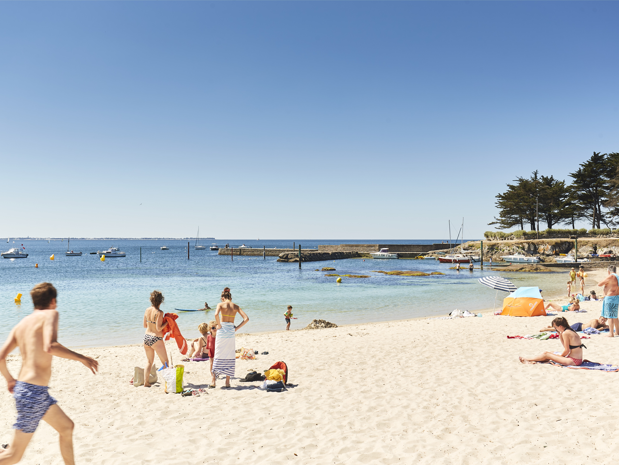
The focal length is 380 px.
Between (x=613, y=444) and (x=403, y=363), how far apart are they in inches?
166

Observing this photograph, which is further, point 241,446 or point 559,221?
point 559,221

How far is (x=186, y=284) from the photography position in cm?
3514

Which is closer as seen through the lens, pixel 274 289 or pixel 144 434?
pixel 144 434

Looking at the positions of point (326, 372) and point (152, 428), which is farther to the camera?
point (326, 372)

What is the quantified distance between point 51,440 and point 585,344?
37.0ft

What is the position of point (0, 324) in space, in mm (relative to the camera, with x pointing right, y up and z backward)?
(-13697, -4093, -16498)

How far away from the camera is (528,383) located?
6.80 meters

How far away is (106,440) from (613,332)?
39.6 feet

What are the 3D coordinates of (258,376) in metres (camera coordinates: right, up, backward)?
(-1.01, -2.82, -7.42)

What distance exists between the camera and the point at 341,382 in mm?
7217

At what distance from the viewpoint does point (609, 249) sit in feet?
162

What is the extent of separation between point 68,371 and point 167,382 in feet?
9.91

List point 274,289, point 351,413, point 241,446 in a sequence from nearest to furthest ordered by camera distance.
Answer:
point 241,446 < point 351,413 < point 274,289

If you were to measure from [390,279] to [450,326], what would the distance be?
25.1 metres

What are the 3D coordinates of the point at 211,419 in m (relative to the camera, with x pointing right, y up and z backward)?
(-1.44, -2.74, -5.53)

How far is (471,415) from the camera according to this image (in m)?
5.57

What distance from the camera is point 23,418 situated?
3.17 metres

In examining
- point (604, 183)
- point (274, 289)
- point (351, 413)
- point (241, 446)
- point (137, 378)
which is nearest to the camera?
point (241, 446)

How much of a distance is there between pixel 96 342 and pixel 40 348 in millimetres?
12164

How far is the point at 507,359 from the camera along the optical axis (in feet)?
27.7

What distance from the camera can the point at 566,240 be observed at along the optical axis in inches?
2148

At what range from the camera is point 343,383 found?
7.13 m
